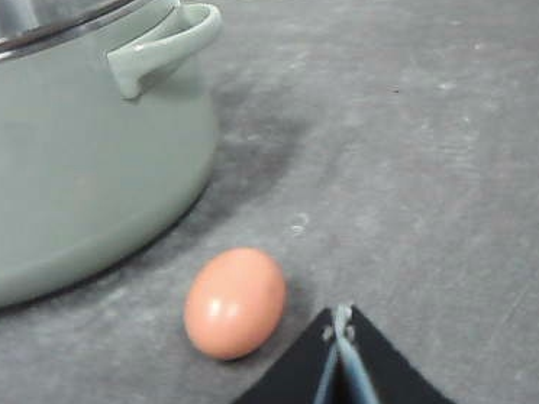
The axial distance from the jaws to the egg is 5.2 inches.
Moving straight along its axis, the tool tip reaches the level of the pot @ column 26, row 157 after 6.7 inches.
